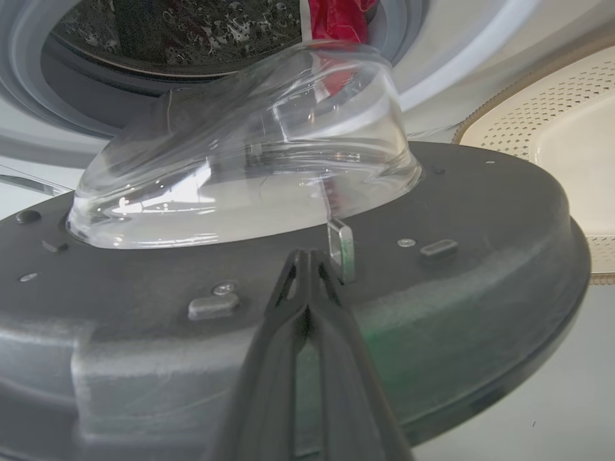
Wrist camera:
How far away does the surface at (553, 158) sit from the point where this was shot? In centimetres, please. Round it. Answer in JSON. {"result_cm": 43}
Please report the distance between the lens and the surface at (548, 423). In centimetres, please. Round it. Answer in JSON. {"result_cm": 48}
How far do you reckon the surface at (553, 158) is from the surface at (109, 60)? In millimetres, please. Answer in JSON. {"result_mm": 538}
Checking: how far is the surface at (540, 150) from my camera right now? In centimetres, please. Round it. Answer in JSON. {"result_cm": 43}
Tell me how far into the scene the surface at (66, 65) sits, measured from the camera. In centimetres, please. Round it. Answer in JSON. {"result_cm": 26}
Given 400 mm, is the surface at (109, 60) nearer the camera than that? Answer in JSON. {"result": true}
